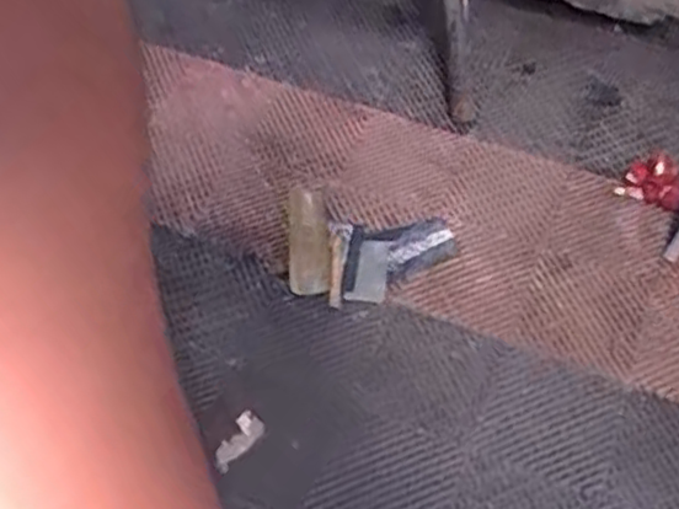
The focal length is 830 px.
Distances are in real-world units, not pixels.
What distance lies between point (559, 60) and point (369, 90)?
365 mm

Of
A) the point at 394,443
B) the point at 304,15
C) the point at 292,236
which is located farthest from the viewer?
the point at 304,15

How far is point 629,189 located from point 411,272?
1.377ft

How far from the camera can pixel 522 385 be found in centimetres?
131.9

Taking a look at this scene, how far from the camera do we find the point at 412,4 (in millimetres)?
1575

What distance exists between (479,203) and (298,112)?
1.241 feet

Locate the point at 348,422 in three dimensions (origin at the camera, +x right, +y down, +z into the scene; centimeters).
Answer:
(1.5, 26.6, 130.7)

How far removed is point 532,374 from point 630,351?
0.173 m

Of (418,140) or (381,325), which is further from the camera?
(418,140)

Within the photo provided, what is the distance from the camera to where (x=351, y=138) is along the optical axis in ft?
5.037

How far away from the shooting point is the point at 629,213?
144.1 cm

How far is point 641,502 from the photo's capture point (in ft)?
3.962

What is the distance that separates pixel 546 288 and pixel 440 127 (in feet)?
1.193

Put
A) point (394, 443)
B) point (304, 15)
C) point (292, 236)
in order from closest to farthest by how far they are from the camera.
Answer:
point (394, 443), point (292, 236), point (304, 15)

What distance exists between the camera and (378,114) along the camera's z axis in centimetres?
156.5

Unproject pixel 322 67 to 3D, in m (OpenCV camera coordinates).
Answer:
(-0.031, -0.357, 1.577)

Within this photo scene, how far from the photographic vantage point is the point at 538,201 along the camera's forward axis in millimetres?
1470

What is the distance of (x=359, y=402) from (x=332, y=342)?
4.39 inches

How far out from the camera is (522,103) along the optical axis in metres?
1.576

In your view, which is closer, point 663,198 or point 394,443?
point 394,443

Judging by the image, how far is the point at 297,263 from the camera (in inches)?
55.54

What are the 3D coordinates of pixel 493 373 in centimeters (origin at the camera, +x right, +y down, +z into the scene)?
(25.3, 19.4, 134.0)
